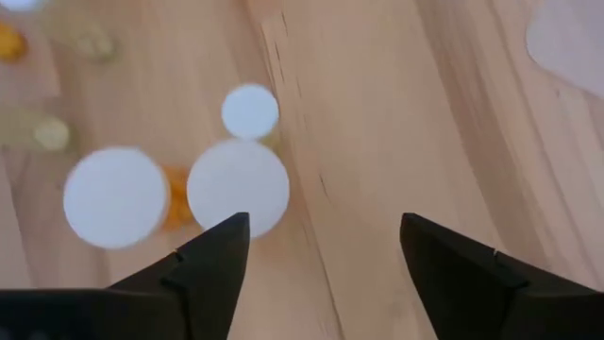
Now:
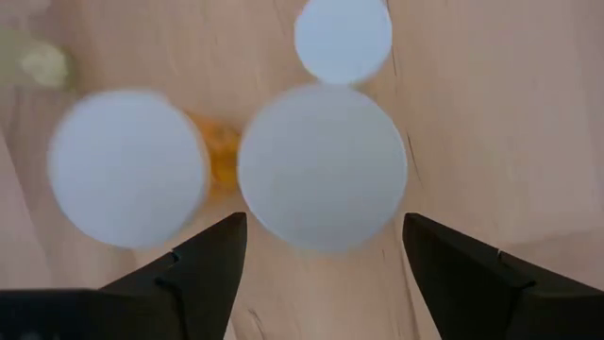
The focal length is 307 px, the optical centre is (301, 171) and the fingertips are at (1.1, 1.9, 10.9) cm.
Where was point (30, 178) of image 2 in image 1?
[29, 222]
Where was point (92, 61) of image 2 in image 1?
[88, 131]
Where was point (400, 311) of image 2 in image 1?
[324, 309]
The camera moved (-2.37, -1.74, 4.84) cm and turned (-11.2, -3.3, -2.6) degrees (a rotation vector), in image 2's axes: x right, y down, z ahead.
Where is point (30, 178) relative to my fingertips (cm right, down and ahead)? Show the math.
Same point in image 1: (29, 222)
Lens distortion: small
Without the rotation = (29, 222) rotated by (11.2, 3.3, 2.6) degrees = (61, 149)
Shift in x = 61 − 30 = 31 px
Pixels from centre = 61 − 301 = -240 px
Depth = (focal length × move right − pixels from centre × move ahead) / shift = (307 × (-2.37) − (-240) × 4.84) / 31 = (-727.59 − (-1161.6)) / 31 = 434.01 / 31 = 14.0 cm
Right of the camera ≈ -12.6 cm
Down from the camera ≈ 0.3 cm
Offset = (right, down, depth) − fingertips = (-12.6, 0.3, 14.0) − (1.1, 1.9, 10.9) = (-13.7, -1.6, 3.1) cm
If I closed now, would that point be between the fingertips? no
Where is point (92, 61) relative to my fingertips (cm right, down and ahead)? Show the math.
Same point in image 1: (88, 131)
Lens distortion: small
Without the rotation = (88, 131) rotated by (11.2, 3.3, 2.6) degrees = (107, 61)
Shift in x = 107 − 92 = 15 px
Pixels from centre = 107 − 301 = -194 px
Depth = (focal length × move right − pixels from centre × move ahead) / shift = (307 × (-2.37) − (-194) × 4.84) / 15 = (-727.59 − (-938.96)) / 15 = 211.37 / 15 = 14.1 cm
Right of the camera ≈ -9.8 cm
Down from the camera ≈ -5.1 cm
Offset = (right, down, depth) − fingertips = (-9.8, -5.1, 14.1) − (1.1, 1.9, 10.9) = (-10.9, -7.0, 3.2) cm
If I closed now, would that point be between the fingertips? no
